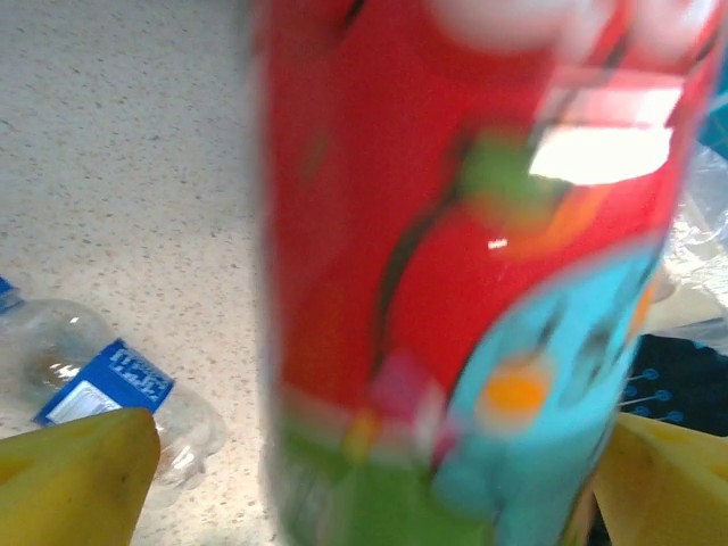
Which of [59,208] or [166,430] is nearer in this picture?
[166,430]

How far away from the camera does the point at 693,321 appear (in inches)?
10.32

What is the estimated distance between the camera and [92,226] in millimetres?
310

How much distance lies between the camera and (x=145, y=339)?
0.304 meters

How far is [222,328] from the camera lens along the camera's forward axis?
34.8 cm

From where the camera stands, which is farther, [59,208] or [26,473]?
[59,208]

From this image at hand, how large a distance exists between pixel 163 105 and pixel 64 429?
385 mm

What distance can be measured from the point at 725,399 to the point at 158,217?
0.715 metres

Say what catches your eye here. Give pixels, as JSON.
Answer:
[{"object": "red-labelled bottle", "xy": [455, 284]}]

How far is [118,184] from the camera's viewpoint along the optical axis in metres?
0.336

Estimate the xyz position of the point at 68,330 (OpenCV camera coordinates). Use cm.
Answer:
(-18.3, 3.6, 27.2)

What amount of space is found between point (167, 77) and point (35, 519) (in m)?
0.436

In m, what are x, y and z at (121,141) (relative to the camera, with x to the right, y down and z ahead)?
(-0.195, -0.105, 0.352)

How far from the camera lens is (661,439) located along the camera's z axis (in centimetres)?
7.6

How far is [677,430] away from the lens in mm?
79

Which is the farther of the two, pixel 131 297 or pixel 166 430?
pixel 131 297

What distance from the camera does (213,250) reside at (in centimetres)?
37.1

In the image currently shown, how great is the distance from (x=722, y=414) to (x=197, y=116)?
0.736m
